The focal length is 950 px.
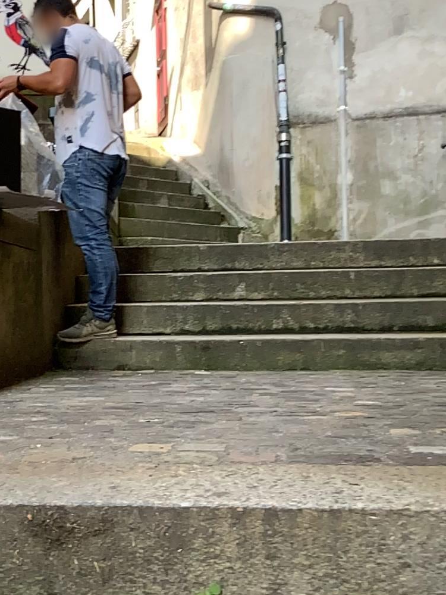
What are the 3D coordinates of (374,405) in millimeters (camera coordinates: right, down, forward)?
(401, 288, 2580)

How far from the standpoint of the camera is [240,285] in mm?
4804

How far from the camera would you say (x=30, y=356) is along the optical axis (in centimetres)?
379

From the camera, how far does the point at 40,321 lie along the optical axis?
13.1 feet

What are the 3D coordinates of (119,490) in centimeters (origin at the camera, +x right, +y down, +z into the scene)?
(-16, 31, 150)

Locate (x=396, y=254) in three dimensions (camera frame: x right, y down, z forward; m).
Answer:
(0.89, -0.22, 4.97)

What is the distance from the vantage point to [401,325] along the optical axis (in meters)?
4.31

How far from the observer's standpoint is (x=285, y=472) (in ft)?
5.33

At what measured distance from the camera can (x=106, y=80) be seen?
4.40 metres

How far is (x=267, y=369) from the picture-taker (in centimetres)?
389

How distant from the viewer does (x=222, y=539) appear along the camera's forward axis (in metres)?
1.45

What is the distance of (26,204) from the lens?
321 cm
